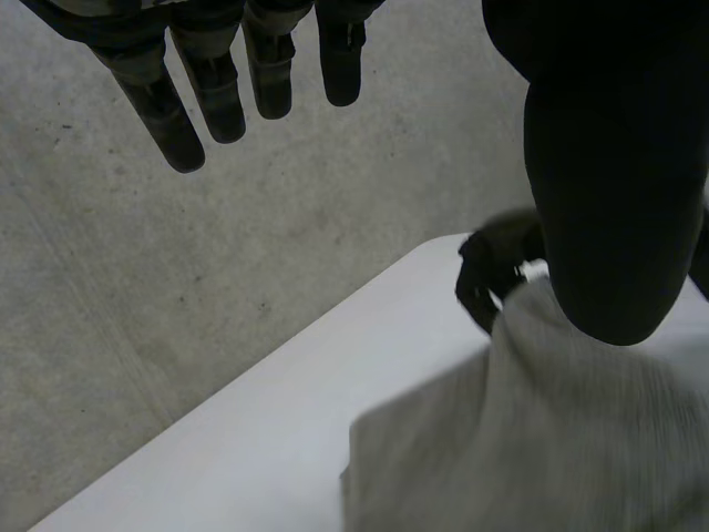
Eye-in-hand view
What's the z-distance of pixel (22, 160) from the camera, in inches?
21.1 inches
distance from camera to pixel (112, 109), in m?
0.605 meters
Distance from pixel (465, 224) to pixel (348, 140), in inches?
16.1 inches
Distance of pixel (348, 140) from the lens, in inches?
34.7 inches
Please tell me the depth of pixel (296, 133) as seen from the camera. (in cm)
80.0 centimeters
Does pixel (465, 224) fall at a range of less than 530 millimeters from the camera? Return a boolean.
false
